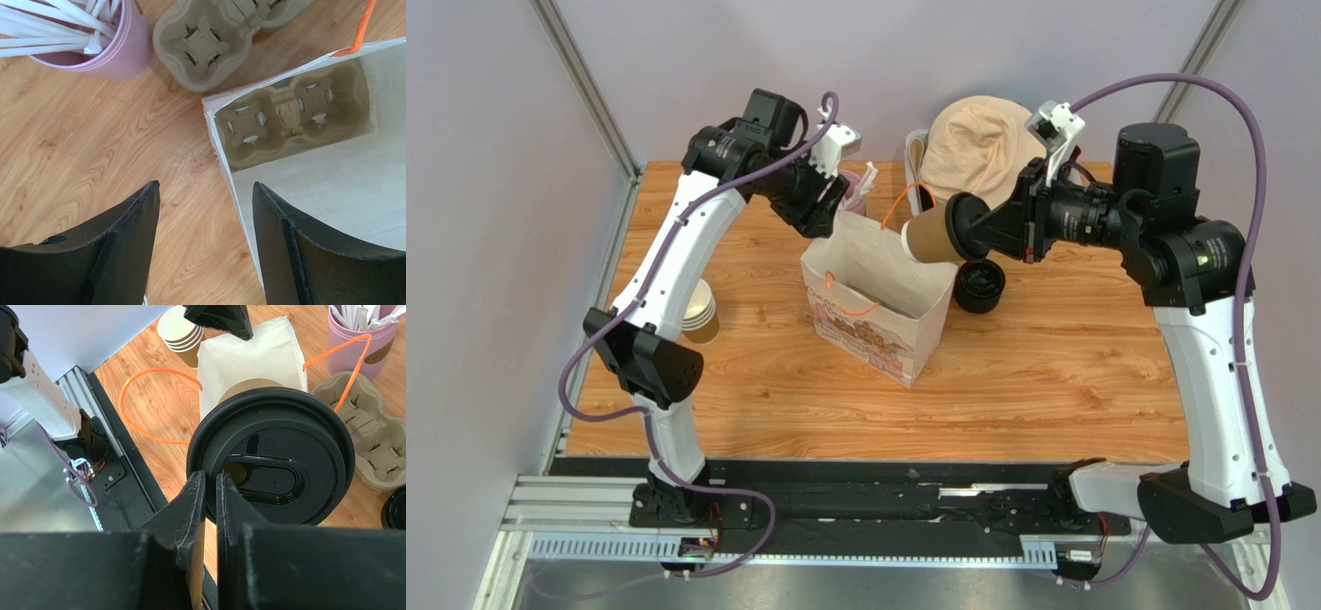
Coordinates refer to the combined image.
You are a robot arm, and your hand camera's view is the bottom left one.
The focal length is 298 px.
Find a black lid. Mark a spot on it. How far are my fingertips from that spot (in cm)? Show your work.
Where the fingertips would meet: at (208, 477), depth: about 14.9 cm
Black lid: at (272, 455), depth: about 14.8 cm
Ahead = object depth - fingertip depth = 14.8 - 14.9 = -0.1 cm
Right of the fingertips: about 3.2 cm
Down from the fingertips: about -1.1 cm
Total distance = sqrt(ahead^2 + right^2 + down^2) = sqrt((-0.1)^2 + 3.2^2 + (-1.1)^2) = 3.4 cm
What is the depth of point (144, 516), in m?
0.627
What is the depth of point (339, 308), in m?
0.501
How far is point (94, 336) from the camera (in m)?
0.836
